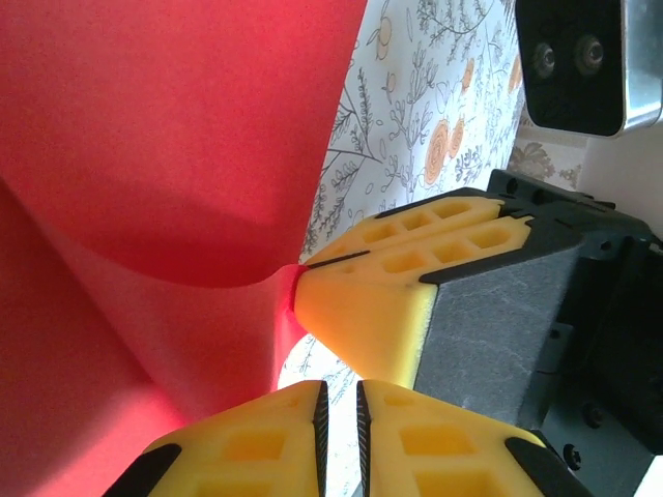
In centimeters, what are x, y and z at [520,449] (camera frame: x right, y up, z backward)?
(2.8, -3.0, -6.0)

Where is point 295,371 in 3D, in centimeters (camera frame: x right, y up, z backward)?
(-1.5, -4.8, -15.7)

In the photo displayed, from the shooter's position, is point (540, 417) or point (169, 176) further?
point (540, 417)

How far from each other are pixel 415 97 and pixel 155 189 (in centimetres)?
14.0

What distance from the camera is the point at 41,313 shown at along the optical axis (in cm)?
6.6

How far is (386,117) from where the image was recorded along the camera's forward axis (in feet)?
0.53

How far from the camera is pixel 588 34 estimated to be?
10.1cm

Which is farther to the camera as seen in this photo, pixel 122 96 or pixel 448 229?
pixel 448 229

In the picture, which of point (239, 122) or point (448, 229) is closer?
point (239, 122)

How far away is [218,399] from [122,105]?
0.229 feet

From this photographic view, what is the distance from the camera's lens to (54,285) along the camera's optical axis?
0.219 ft

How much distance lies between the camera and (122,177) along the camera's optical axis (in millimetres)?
71

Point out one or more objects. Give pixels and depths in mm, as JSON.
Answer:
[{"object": "paper", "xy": [156, 156], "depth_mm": 76}]

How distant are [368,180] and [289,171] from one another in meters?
0.06

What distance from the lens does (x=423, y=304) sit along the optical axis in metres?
0.09

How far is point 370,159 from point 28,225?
121 mm

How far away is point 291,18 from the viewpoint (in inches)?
3.81

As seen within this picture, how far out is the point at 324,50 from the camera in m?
0.11
